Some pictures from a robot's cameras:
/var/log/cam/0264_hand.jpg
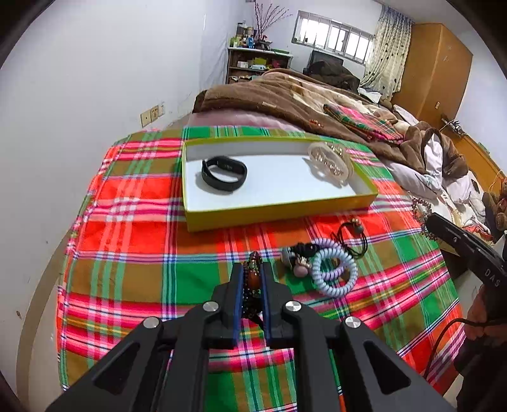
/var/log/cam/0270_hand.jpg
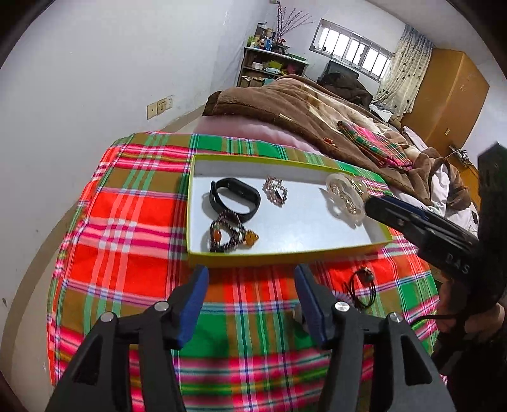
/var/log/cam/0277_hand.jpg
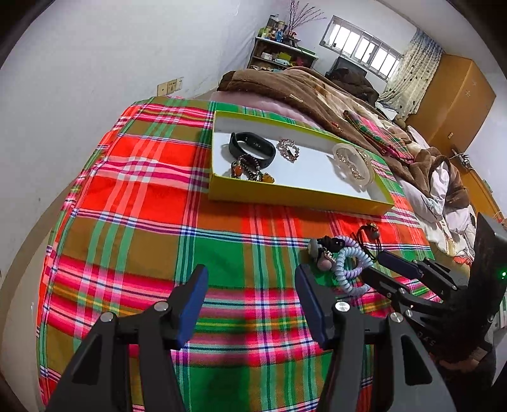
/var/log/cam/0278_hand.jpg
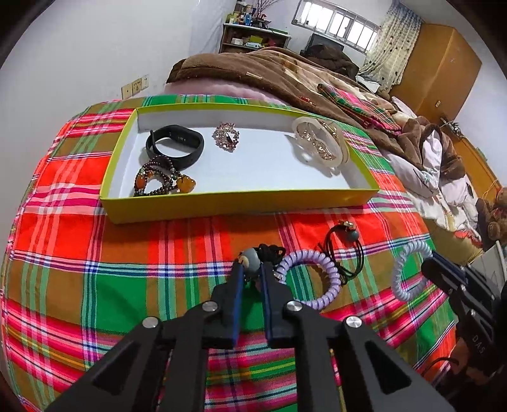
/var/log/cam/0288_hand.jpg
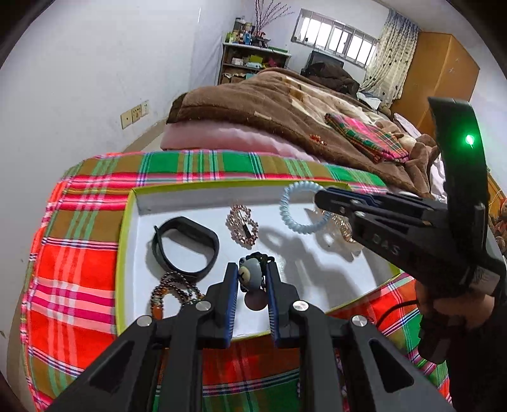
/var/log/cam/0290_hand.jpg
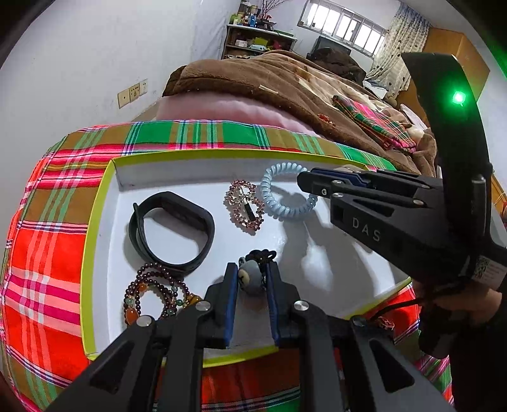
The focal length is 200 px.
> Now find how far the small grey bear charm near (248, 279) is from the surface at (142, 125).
23 cm
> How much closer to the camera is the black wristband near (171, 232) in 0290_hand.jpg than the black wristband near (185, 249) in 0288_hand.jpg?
4 cm
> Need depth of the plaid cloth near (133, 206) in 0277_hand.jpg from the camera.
16 cm
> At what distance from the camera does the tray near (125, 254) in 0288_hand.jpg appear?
14 cm
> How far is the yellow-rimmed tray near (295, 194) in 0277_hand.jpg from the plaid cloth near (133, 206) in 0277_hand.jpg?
16 cm
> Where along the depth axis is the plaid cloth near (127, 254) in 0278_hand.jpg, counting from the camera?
13 cm
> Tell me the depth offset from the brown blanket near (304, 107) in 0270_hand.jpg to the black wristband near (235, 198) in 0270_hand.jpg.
-35 cm
